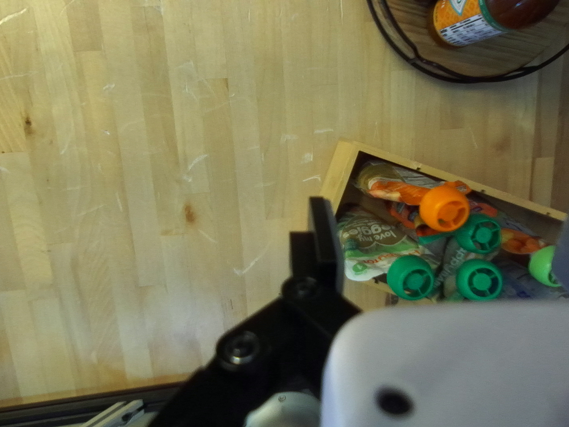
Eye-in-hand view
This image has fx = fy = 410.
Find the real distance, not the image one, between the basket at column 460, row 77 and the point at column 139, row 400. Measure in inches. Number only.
19.1

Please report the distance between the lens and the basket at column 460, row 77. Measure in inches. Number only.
16.7

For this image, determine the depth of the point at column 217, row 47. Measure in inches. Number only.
15.8

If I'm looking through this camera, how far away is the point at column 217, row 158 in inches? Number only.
16.8

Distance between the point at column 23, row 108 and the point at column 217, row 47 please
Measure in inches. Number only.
7.6

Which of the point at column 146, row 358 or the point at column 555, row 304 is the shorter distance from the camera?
point at column 555, row 304

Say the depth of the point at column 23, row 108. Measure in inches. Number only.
15.3

